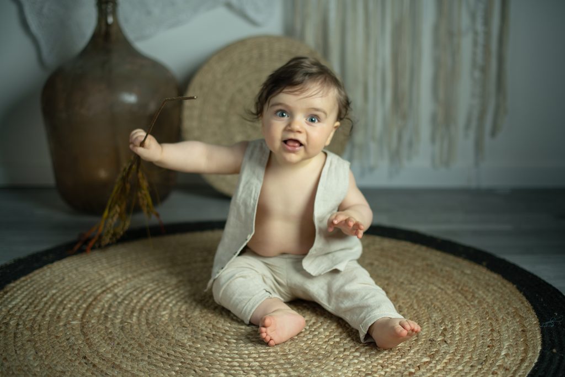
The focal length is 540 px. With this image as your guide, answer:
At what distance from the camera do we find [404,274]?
1103mm

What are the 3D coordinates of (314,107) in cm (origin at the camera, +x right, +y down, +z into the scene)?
(5, -13, 87)

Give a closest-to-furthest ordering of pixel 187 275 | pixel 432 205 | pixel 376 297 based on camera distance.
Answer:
pixel 376 297, pixel 187 275, pixel 432 205

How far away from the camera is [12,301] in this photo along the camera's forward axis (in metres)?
0.94

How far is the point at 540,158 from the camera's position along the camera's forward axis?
6.17ft

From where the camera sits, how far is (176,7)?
1.76 m

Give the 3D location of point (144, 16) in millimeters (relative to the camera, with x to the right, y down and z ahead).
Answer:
(-450, -559, 1766)

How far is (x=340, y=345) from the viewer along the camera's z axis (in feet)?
2.71

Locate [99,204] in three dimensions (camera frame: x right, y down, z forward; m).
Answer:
(-0.53, 0.05, 1.57)

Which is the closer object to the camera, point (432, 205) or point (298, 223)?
point (298, 223)

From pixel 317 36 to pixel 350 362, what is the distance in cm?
126

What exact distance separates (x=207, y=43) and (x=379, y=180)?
0.76m

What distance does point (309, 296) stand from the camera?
0.95 m

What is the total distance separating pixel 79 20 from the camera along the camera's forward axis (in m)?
1.74

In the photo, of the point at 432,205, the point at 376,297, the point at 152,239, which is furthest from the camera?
the point at 432,205

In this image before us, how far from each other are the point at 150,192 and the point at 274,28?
692mm

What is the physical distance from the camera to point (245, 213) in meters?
0.97

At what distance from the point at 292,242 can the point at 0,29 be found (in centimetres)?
138

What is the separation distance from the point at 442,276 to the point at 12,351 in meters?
0.77

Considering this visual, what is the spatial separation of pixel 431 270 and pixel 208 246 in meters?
0.51

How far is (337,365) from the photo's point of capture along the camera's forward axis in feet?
2.51

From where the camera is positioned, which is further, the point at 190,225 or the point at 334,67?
the point at 334,67
